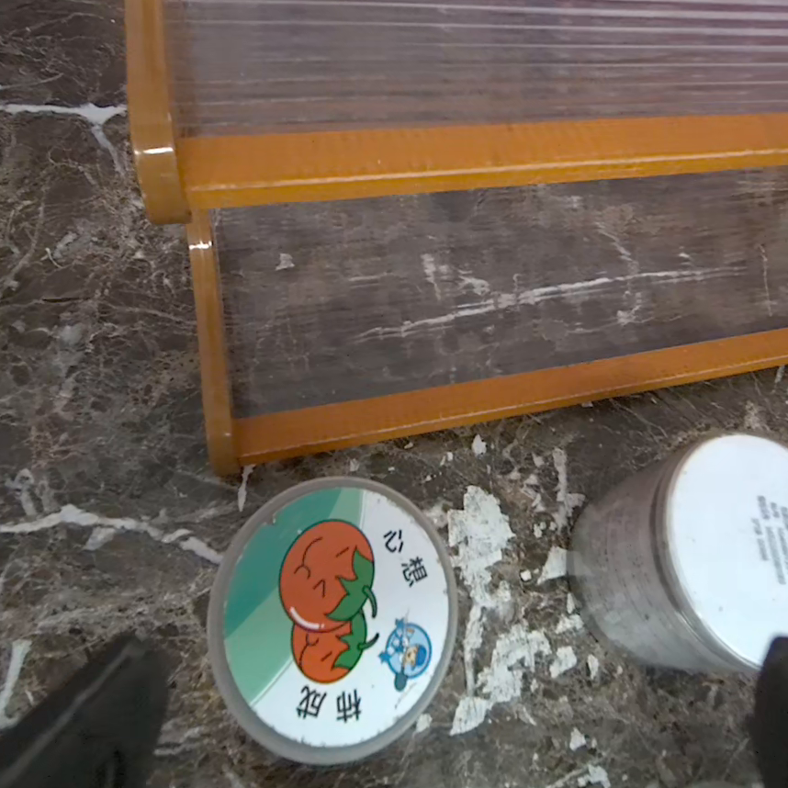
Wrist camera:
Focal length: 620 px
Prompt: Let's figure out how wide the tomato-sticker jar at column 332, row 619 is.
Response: 8.1 cm or so.

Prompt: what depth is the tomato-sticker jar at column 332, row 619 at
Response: The tomato-sticker jar at column 332, row 619 sits about 20.5 cm away.

